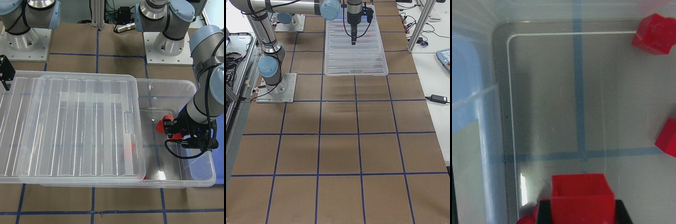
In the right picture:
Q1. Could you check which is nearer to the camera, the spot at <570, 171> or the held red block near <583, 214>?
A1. the held red block near <583, 214>

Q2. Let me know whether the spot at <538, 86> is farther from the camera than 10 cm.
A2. yep

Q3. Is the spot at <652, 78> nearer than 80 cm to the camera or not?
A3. yep

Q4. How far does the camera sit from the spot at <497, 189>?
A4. 30.1 cm

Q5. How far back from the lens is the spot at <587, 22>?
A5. 29.6 cm

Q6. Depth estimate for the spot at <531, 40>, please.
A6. 29.7 cm

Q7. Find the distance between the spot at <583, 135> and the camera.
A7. 32.1 cm

